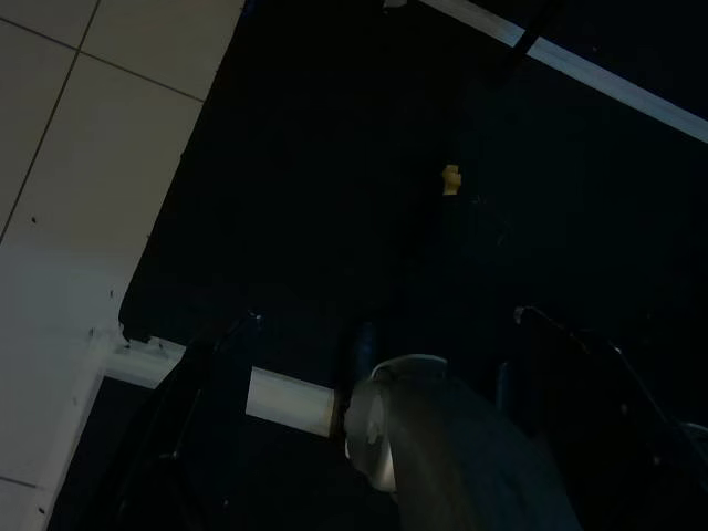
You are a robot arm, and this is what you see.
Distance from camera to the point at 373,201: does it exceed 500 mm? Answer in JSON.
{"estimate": true}

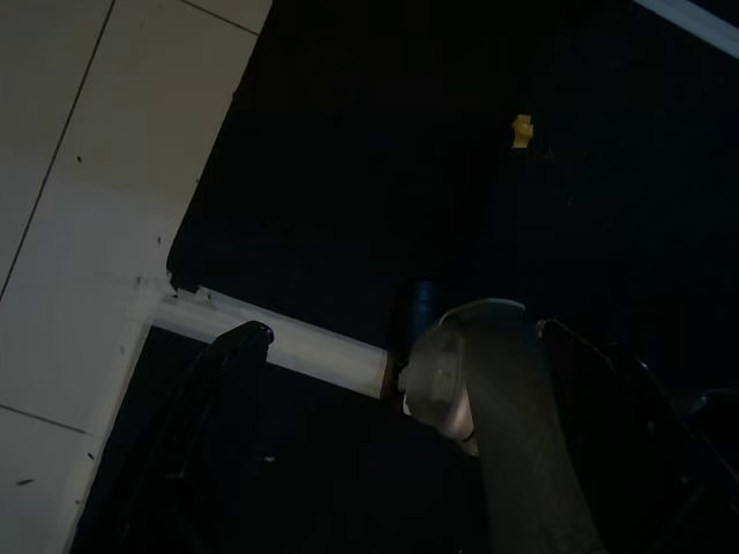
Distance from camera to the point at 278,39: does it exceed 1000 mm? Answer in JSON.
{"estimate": false}

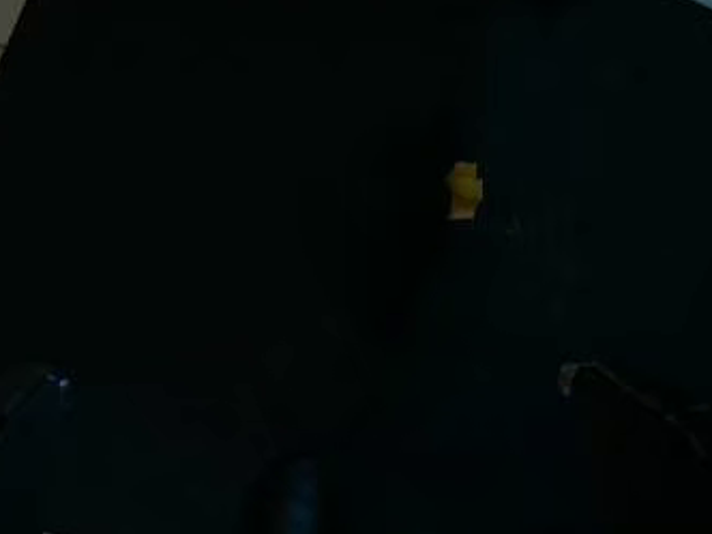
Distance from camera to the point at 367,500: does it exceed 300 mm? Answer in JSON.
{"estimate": true}

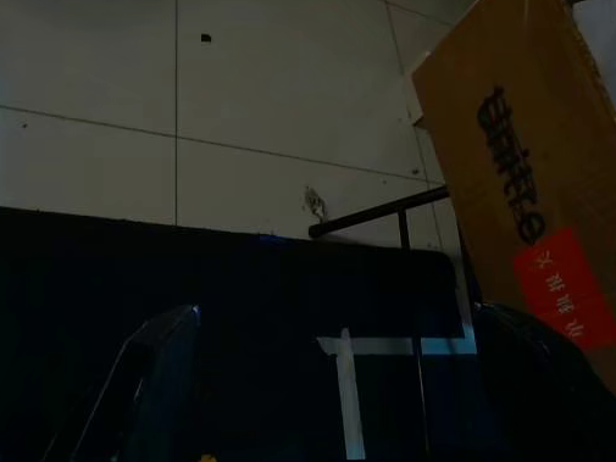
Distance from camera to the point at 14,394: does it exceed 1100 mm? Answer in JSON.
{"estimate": false}

